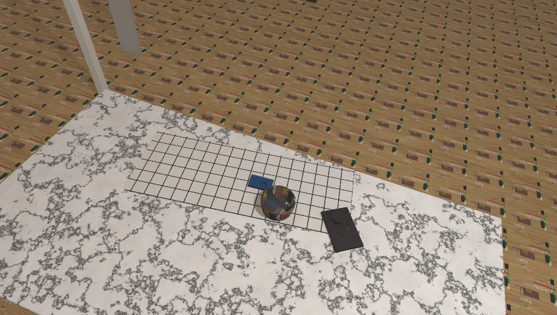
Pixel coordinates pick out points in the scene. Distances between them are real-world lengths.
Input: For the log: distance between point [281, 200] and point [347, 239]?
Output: 0.202 m
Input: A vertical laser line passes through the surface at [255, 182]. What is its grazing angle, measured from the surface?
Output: 89 deg
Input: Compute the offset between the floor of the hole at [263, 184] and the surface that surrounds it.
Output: 0.007 m
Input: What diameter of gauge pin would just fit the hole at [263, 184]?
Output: 0.017 m
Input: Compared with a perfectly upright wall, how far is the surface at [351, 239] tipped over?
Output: 90 deg
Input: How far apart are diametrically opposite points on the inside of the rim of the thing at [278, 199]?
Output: 0.084 m
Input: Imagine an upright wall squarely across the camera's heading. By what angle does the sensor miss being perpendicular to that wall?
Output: 40 deg
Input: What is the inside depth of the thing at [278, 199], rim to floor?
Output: 0.036 m
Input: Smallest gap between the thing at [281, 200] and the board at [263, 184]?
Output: 0.010 m
